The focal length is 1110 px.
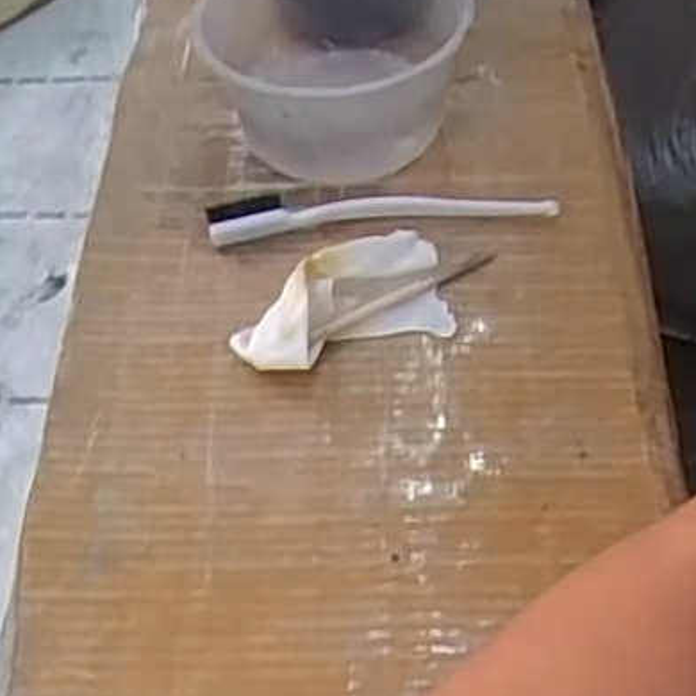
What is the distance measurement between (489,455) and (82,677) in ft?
0.592

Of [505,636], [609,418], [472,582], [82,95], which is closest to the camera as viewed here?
[505,636]

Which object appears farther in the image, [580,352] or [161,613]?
[580,352]

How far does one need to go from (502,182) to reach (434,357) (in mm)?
119

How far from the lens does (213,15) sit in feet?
1.921

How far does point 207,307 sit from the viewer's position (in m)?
0.527

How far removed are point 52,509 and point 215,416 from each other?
7.7cm

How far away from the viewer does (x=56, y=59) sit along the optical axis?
28.69 inches

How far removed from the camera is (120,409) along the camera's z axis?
489 mm

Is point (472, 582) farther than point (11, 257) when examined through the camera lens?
No

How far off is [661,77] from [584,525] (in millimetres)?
932

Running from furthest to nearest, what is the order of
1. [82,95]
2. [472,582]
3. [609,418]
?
[82,95], [609,418], [472,582]

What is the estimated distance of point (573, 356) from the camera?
493 mm

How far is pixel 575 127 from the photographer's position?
0.593 meters

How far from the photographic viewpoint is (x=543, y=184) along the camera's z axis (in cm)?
56.1

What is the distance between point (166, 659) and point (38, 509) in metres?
0.086

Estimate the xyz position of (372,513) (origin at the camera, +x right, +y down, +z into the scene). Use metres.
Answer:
(0.010, 0.066, 0.450)

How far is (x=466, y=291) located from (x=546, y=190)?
8.0 cm

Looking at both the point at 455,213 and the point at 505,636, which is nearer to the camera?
the point at 505,636

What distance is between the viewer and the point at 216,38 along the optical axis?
598mm

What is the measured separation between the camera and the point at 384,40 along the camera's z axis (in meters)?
0.623

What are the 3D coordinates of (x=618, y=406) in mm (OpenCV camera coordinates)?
(116, 25, 478)

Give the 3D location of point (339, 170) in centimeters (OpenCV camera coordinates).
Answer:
(-0.4, -9.0, 56.1)
